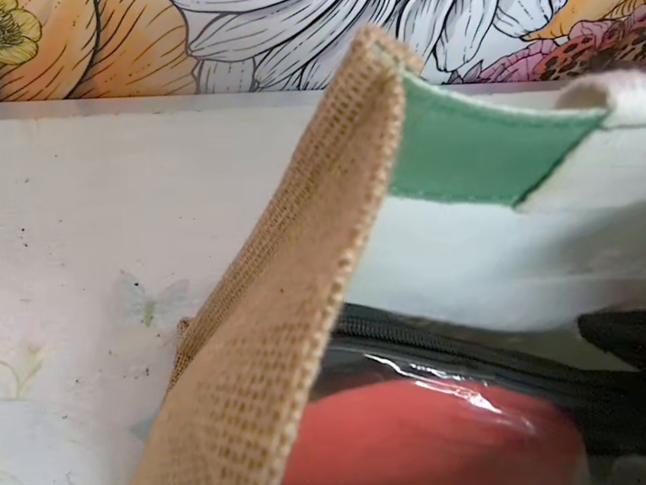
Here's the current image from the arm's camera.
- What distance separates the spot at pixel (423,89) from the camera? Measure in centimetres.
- Maybe 10.2 centimetres.
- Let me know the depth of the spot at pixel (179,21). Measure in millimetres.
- Maybe 348 millimetres.
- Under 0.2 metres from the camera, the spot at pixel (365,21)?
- no
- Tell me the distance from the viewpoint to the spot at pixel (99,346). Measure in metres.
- Estimated at 0.292 metres.
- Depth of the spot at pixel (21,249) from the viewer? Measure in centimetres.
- 29.7 centimetres, roughly.
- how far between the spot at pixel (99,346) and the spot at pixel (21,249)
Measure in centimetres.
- Best guess: 6.8 centimetres.
